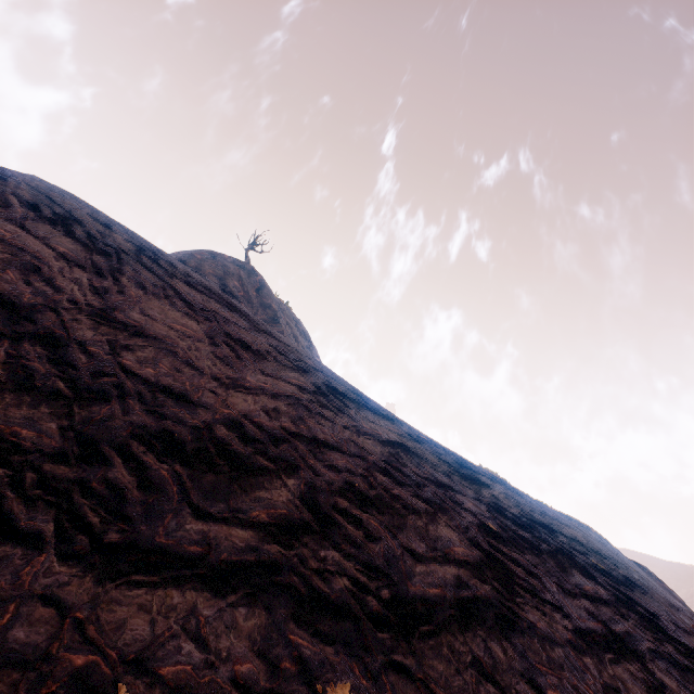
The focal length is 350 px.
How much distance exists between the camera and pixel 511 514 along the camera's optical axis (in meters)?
7.88

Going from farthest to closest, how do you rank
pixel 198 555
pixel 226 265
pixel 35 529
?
pixel 226 265, pixel 198 555, pixel 35 529

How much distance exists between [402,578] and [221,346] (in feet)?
20.7

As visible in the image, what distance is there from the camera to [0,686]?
1996 mm

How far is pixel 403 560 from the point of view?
4801 mm

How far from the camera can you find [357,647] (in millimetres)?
3344

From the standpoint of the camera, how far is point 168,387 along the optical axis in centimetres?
608

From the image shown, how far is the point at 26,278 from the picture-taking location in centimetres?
634

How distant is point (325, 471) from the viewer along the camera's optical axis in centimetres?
600

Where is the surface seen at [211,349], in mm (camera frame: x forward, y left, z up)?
(8141, 3167, -64)

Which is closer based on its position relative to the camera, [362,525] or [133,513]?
[133,513]

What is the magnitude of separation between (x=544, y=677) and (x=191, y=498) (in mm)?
4557

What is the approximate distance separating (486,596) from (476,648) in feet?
3.29

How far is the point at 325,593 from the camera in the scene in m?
3.79

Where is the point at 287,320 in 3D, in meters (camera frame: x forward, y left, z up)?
(27.86, 4.74, 2.13)

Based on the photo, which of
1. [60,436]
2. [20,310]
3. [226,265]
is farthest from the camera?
[226,265]

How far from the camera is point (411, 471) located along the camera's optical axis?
24.5 feet

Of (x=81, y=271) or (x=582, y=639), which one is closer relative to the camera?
(x=582, y=639)

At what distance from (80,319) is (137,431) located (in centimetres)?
299

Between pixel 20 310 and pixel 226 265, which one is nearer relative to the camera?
pixel 20 310

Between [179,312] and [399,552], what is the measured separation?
7.44m

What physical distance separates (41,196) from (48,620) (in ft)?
36.3

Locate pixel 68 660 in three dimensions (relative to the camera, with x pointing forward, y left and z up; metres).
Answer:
(2.26, 1.81, -2.04)
